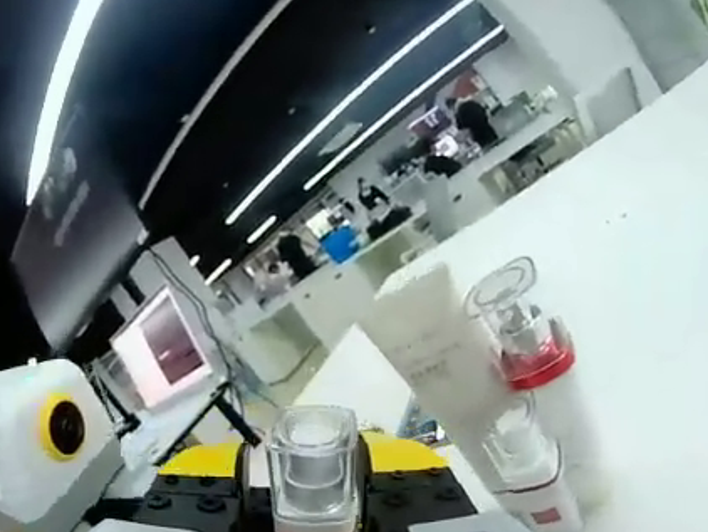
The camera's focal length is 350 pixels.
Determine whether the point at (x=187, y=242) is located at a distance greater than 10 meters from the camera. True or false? false
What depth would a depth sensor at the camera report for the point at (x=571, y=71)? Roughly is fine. Along the camera's viewing axis, the point at (x=571, y=71) is 2.0 meters out.
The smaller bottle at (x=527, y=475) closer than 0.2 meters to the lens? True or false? true
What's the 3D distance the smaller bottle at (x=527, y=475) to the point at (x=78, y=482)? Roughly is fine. The distance of the smaller bottle at (x=527, y=475) from the point at (x=78, y=482) is about 0.2 meters.
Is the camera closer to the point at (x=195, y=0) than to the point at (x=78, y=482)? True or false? false
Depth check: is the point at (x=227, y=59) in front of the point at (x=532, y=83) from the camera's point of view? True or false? true
